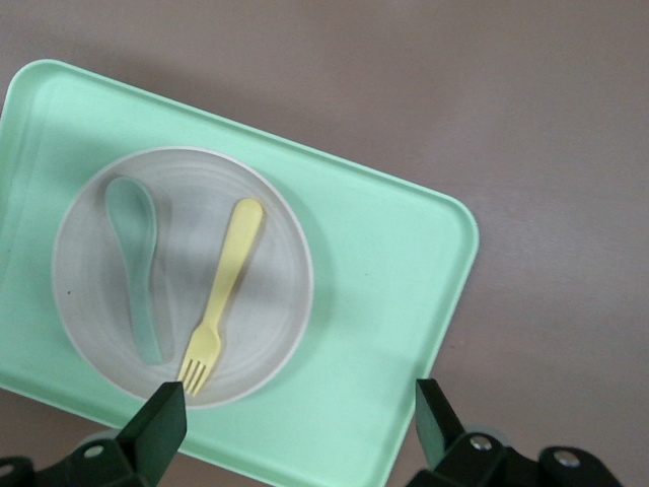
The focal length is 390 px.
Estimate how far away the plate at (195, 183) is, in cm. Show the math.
Physical size ≈ 20.0 cm
Edges: (53, 276), (312, 276)
Apparent size = 312 - 53 = 259 px
Distance = focal length · physical size / apparent size = 390 · 20.0 / 259 = 30.1 cm
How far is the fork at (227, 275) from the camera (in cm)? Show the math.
Physical size ≈ 16.2 cm
Edges: (189, 392), (253, 199)
Apparent size = √((253 - 189)² + (392 - 199)²) = 203 px
Distance = focal length · physical size / apparent size = 390 · 16.2 / 203 = 31.1 cm
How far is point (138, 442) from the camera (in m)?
0.114
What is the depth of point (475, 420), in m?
0.316
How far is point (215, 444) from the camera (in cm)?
32.4
